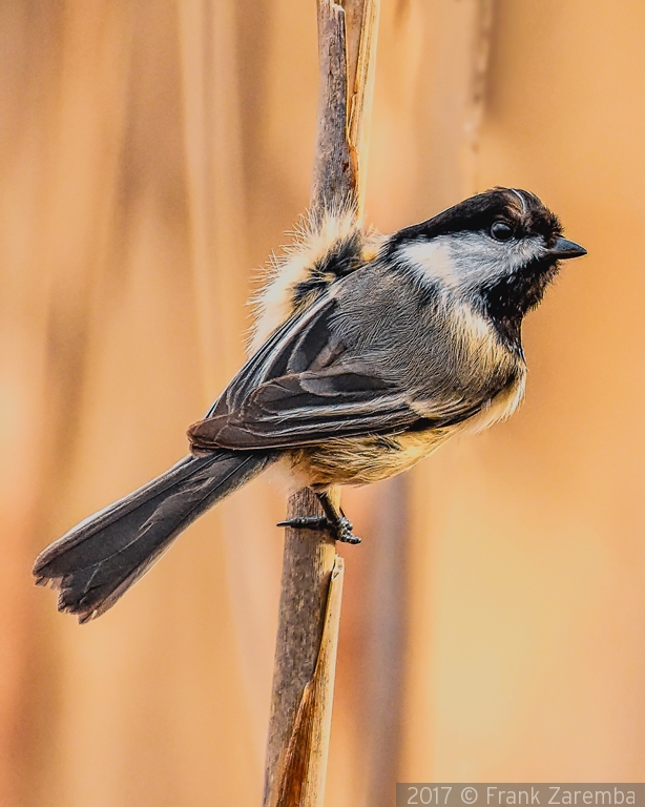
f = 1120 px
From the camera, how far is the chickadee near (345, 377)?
Close to 0.20 metres.
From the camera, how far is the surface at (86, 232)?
Close to 0.25 metres.
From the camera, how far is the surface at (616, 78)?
Close to 0.25 metres.
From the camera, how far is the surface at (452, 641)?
Close to 0.26 metres.
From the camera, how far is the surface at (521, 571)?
Close to 0.26 metres.
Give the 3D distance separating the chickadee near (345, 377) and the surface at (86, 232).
Looks like 0.08 metres.
